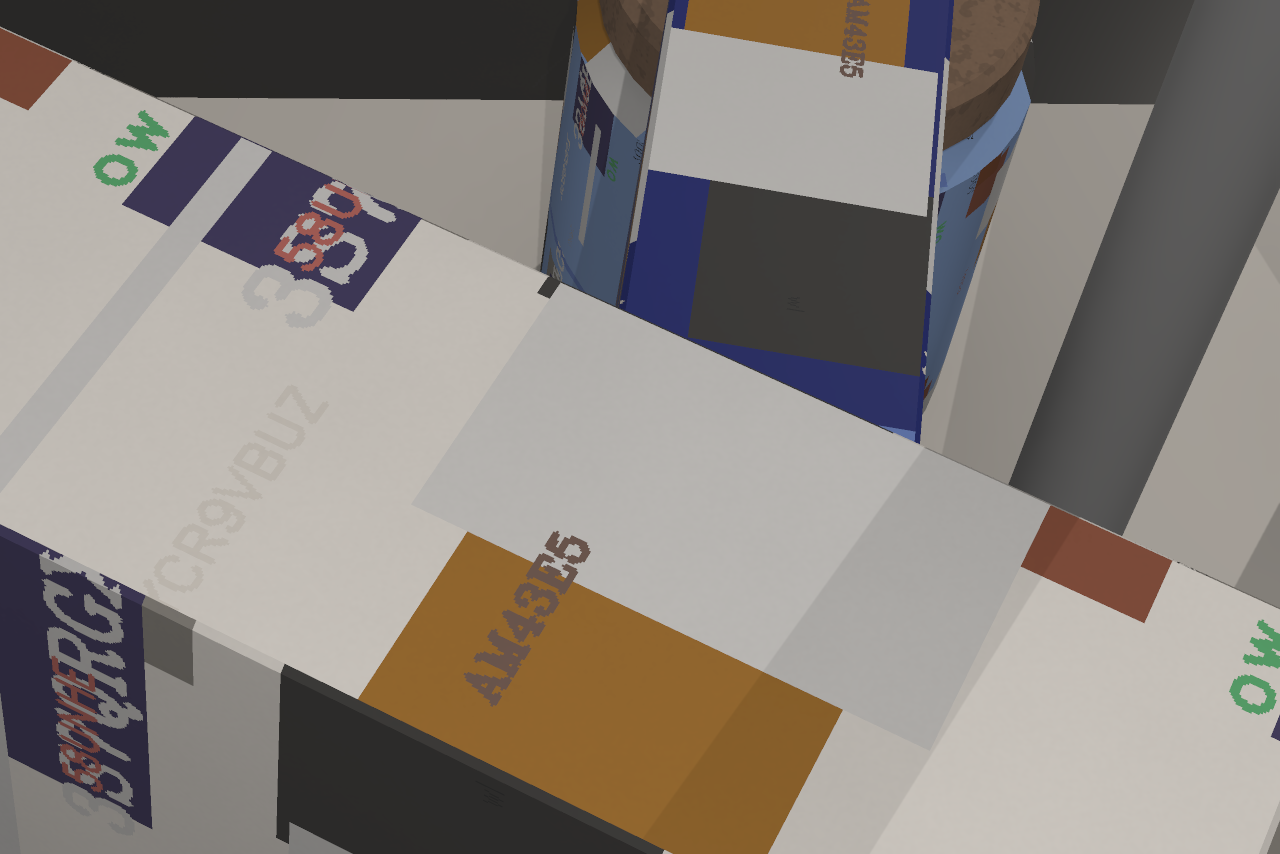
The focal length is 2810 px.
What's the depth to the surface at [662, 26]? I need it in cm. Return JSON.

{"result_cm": 47.1}

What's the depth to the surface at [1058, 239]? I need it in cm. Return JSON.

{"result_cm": 59.9}

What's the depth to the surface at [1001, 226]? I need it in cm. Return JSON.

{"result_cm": 60.0}

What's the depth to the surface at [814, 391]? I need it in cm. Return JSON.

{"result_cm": 34.4}

